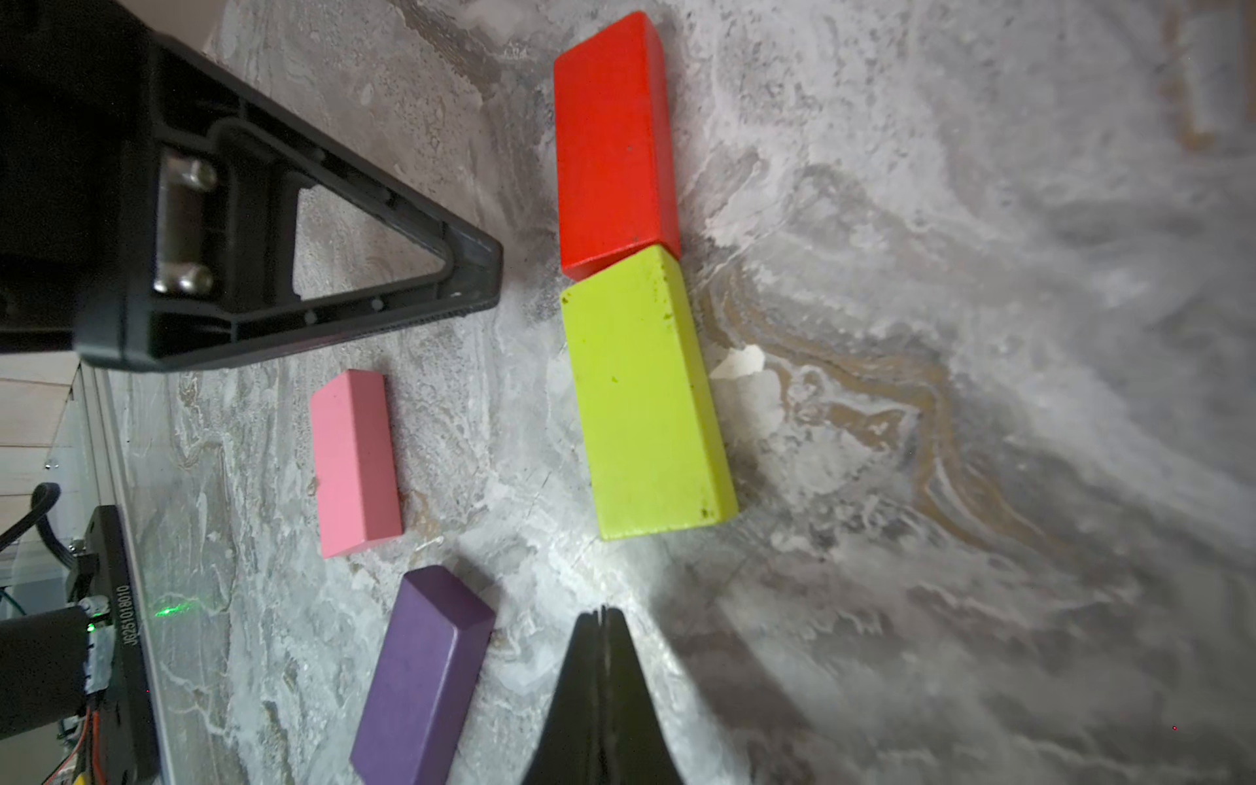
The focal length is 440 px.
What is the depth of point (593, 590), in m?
0.118
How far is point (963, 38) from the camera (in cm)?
8.9
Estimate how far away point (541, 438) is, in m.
0.133
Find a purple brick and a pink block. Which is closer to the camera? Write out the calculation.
Purple brick: pixel (438, 633), depth ≈ 12.5 cm
Pink block: pixel (355, 472), depth ≈ 15.4 cm
Depths: 12.5 < 15.4
Closer to the camera: purple brick
